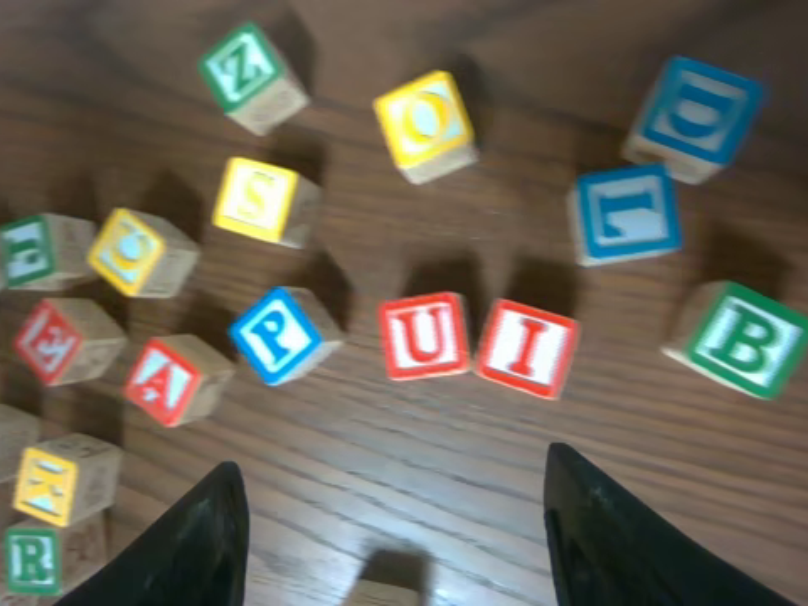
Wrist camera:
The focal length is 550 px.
vertically in the picture, does the yellow-faced cube located at 268,199 go down or up to reach the red-framed cube located at 529,335? down
Which way, left or right, should the yellow-faced cube located at 268,199 be dragged across the image to reach the red-framed cube located at 529,335? right
Fingers open to 0.6 inches. Is the red-framed cube located at 529,335 too wide for them? Reply YES or NO. YES
From what you can see, is the yellow-faced cube located at 268,199 narrow enough to fit between fingers opened to 3 inches? Reply YES or NO. YES
